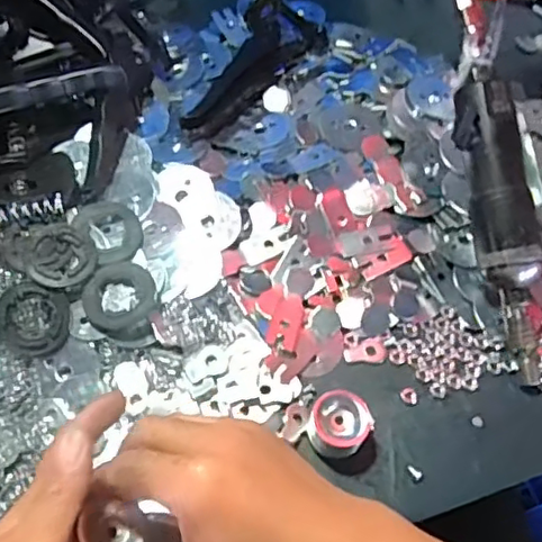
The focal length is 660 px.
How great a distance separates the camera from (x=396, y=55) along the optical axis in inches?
22.76

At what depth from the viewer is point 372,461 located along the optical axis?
423mm

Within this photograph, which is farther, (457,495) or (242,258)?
(242,258)

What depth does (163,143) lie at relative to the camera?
51.2cm

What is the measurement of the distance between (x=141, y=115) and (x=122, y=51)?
0.162 feet

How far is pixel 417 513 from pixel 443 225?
0.207 meters

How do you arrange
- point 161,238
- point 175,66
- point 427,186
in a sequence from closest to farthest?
point 161,238, point 427,186, point 175,66

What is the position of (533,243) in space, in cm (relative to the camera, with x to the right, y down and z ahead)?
(16.9, -1.8, 44.1)

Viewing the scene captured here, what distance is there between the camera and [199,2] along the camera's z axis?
627 millimetres

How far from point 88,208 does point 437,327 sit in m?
0.257

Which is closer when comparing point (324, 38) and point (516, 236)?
point (516, 236)

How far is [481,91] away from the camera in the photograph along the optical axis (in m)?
0.449

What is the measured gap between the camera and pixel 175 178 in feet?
1.588

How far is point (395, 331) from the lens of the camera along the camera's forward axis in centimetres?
46.5

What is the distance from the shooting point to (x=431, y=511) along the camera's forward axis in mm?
411

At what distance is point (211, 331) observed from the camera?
43.9 centimetres

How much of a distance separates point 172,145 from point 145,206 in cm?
6.9

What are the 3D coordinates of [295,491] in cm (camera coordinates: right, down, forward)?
(1.1, 9.8, 29.3)

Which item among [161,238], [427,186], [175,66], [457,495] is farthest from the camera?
[175,66]

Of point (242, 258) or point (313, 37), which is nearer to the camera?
point (242, 258)

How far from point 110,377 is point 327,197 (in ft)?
0.669

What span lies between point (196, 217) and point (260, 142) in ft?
0.305

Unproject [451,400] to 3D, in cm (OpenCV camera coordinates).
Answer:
(11.9, 8.6, 44.4)
